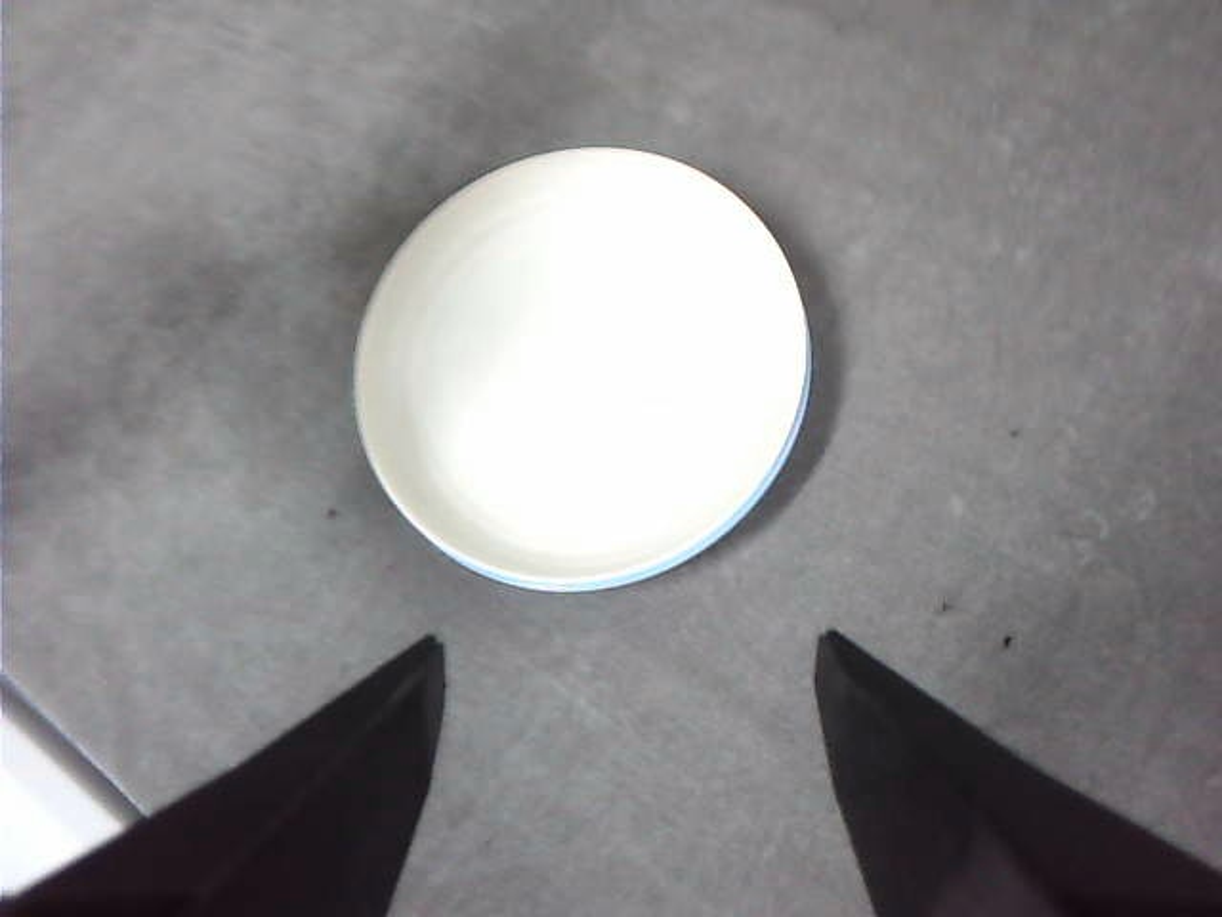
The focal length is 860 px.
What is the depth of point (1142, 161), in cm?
38.6
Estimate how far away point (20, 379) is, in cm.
49.1
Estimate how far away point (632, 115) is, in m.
0.463
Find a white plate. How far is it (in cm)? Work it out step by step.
Pixel: (583, 348)
Endpoints: (356, 369), (808, 369)
Span in the image = 808 - 356 = 452 px
Actual span ≈ 20.7 cm
Distance = focal length × actual span / span in the image = 860 × 20.7 / 452 = 39.4 cm
